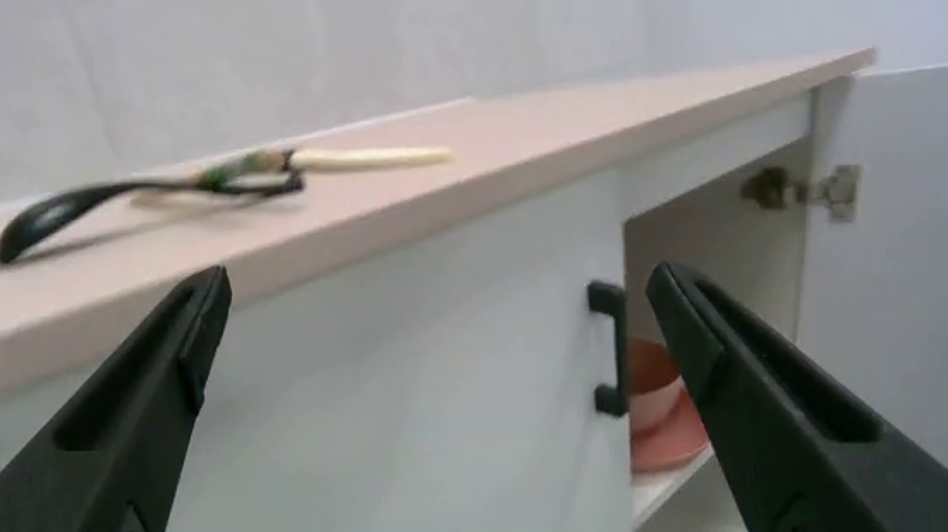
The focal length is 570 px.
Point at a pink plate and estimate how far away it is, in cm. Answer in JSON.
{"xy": [667, 447], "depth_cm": 60.8}
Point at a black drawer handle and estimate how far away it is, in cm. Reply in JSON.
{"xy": [605, 292], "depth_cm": 32.8}
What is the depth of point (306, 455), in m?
0.222
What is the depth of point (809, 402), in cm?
8.9
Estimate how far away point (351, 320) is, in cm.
21.7
